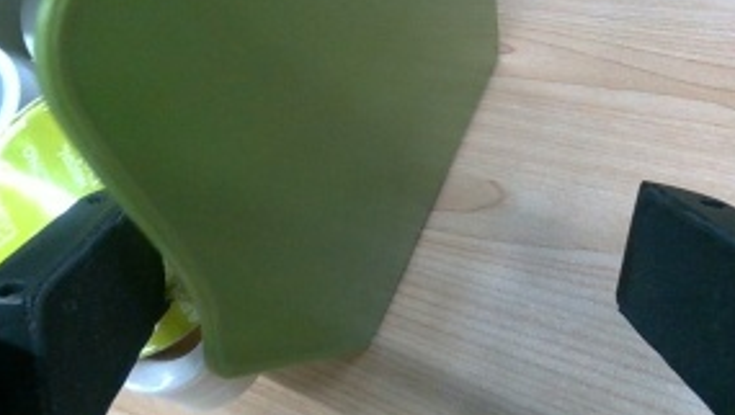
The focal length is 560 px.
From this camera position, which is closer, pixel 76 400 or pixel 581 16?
pixel 76 400

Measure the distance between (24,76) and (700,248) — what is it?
149 mm

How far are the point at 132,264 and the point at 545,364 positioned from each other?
0.111 meters

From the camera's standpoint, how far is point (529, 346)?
15.1 cm

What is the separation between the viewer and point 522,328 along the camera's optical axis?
15.4 centimetres

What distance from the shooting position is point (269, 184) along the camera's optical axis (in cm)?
9.4

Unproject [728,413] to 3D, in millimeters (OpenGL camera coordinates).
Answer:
(48, -27, -78)

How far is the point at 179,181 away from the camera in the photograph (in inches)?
2.93

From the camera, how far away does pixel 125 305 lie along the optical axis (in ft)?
0.238

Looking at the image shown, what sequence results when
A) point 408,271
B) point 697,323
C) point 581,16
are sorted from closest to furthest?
point 697,323 → point 408,271 → point 581,16

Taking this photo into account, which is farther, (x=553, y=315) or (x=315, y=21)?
(x=553, y=315)

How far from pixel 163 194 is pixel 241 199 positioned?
0.056 feet

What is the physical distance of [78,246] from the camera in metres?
0.063

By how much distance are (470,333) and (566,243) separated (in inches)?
1.51

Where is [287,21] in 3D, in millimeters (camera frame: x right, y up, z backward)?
(-13, 30, -87)

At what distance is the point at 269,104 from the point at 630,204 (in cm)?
12.1

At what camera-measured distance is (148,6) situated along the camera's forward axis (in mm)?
62

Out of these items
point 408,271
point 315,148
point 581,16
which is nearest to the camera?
point 315,148

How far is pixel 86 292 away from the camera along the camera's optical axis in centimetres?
6.4

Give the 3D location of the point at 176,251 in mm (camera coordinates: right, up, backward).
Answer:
(-26, -6, -74)

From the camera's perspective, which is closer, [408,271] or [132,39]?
[132,39]

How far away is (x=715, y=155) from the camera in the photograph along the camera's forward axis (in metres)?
0.169
